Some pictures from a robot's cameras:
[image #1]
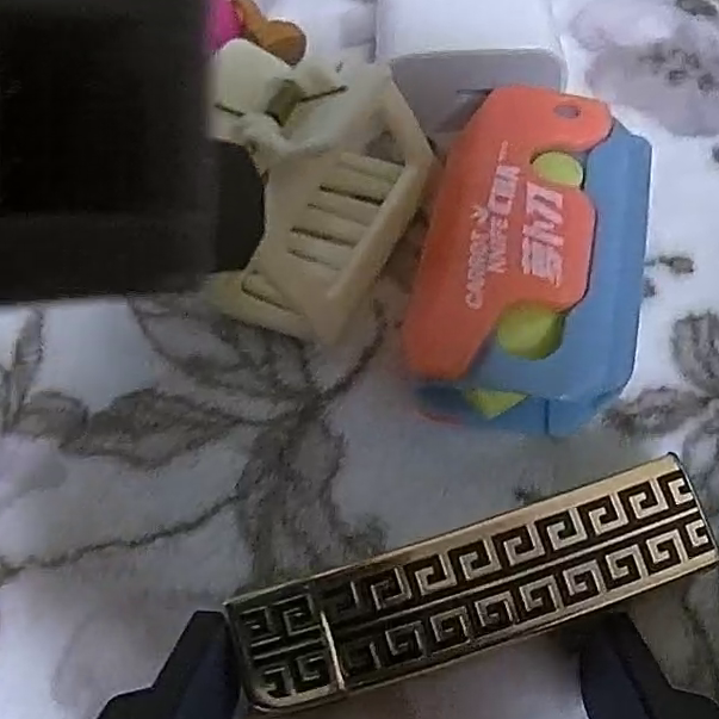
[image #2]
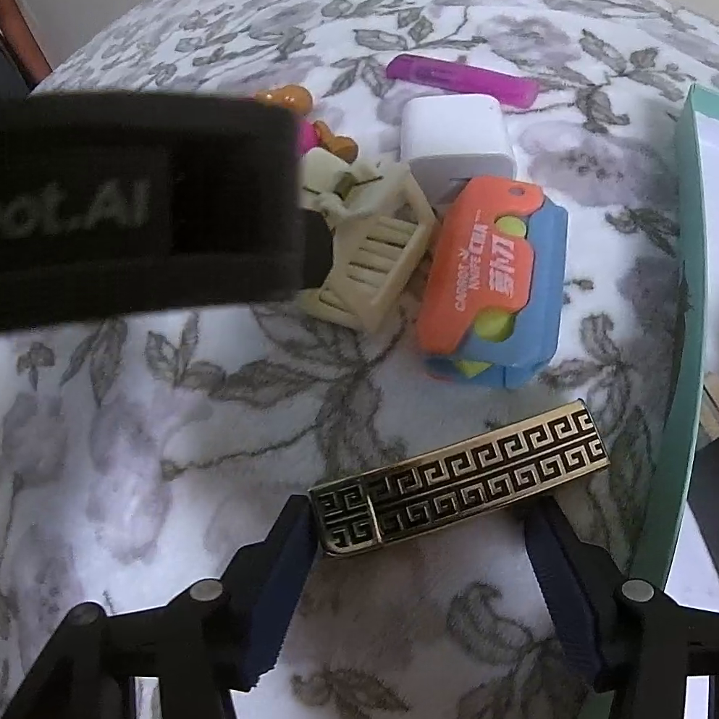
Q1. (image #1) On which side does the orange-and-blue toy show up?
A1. Right.

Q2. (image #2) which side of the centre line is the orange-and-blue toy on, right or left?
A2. Right.

